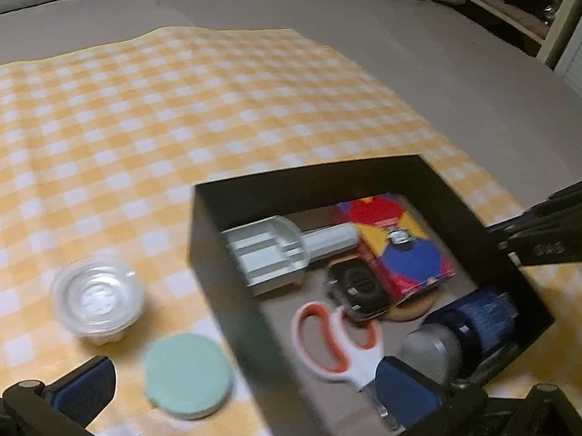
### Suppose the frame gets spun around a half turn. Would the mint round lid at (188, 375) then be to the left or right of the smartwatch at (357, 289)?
right

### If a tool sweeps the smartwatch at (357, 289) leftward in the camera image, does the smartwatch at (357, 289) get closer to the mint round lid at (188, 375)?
yes

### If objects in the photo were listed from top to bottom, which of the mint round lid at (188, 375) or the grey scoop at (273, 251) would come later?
the mint round lid

